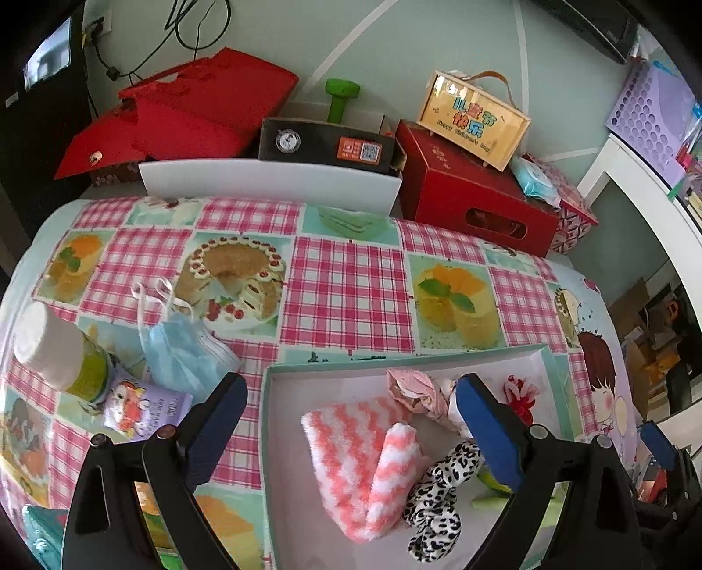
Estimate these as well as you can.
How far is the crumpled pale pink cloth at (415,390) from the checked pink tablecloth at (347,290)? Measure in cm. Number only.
12.4
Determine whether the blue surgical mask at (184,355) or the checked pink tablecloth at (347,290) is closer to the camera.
blue surgical mask
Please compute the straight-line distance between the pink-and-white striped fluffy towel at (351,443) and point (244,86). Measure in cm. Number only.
50.1
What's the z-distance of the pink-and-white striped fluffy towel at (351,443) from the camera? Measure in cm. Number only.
15.3
